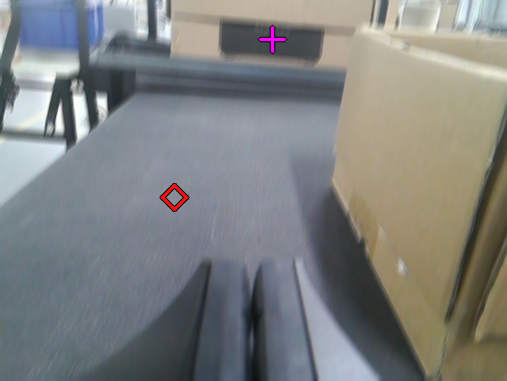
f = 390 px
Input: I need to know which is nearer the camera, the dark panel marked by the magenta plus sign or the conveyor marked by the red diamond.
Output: conveyor
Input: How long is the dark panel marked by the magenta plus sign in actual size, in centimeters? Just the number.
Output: 25.9
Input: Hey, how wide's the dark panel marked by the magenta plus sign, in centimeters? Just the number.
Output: 7.9
